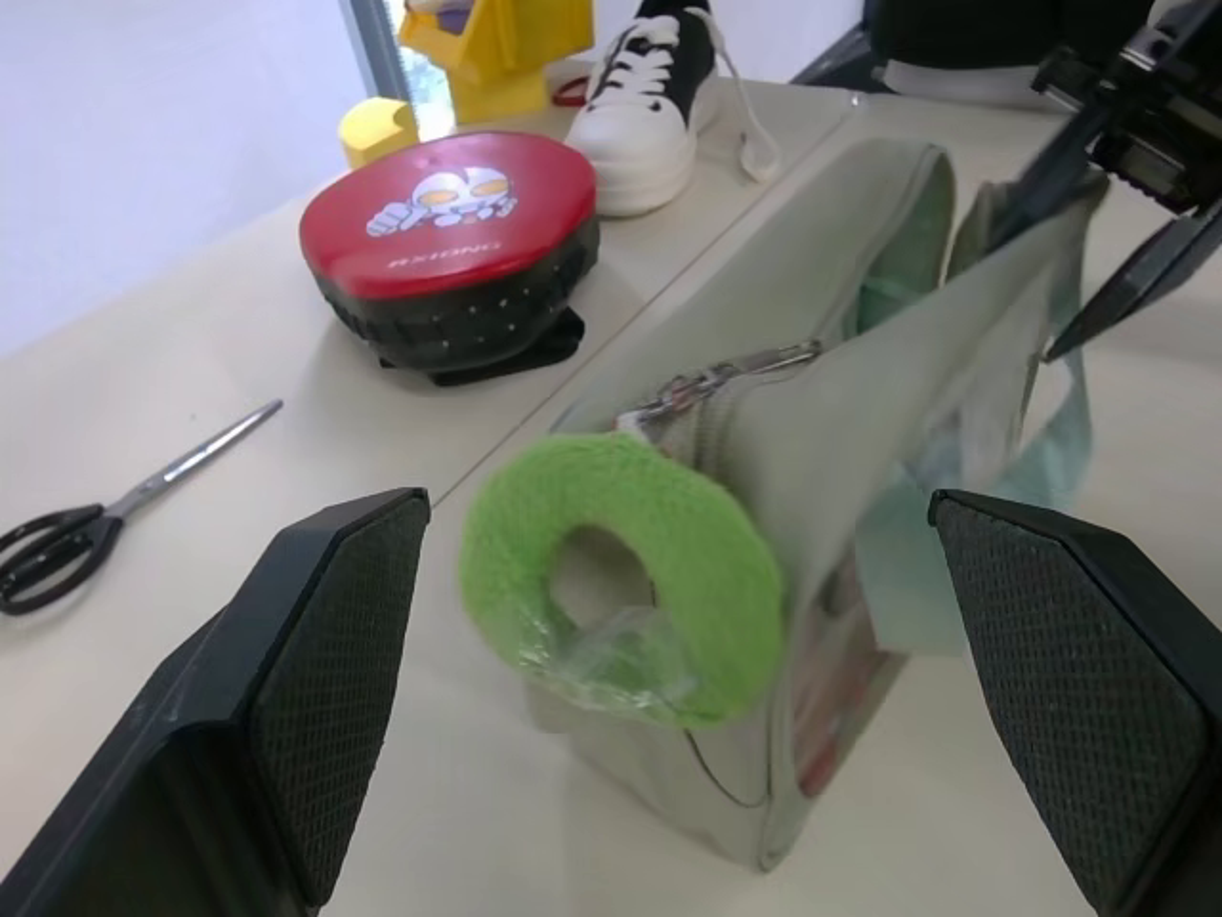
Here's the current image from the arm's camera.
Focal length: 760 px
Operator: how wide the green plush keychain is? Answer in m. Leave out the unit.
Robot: 0.071
